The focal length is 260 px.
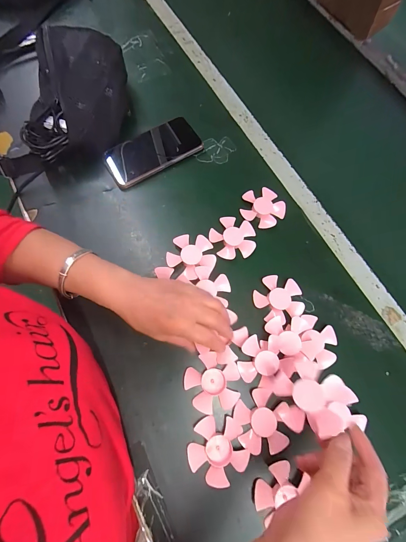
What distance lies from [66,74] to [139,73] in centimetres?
16.4

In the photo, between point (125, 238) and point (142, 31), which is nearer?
point (125, 238)

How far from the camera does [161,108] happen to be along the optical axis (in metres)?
0.471

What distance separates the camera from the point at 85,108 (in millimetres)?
412

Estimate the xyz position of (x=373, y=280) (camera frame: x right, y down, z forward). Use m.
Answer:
(0.263, 0.014, 0.397)

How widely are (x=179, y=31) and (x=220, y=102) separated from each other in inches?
9.41

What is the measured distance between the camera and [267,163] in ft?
1.506

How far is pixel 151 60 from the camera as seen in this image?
1.705ft

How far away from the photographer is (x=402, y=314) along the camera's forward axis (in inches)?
14.93

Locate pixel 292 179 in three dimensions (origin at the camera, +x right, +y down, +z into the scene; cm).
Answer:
(15.6, -16.0, 45.2)

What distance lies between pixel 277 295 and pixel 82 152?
0.377 m

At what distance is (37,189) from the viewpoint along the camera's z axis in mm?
418

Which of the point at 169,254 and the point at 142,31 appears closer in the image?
the point at 169,254

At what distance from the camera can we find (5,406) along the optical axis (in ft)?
0.557

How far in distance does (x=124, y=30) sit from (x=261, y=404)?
2.473 ft

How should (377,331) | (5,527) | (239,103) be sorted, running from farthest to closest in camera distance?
(239,103) > (377,331) > (5,527)

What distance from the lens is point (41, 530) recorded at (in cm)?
15.5

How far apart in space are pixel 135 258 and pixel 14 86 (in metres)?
0.425

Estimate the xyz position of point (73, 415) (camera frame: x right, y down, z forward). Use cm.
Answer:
(-10.4, 11.6, 20.6)

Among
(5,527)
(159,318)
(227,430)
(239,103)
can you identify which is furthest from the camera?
(239,103)

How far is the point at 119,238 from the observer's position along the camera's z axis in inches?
15.92

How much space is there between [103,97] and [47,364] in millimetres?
413

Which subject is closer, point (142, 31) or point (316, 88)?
point (142, 31)
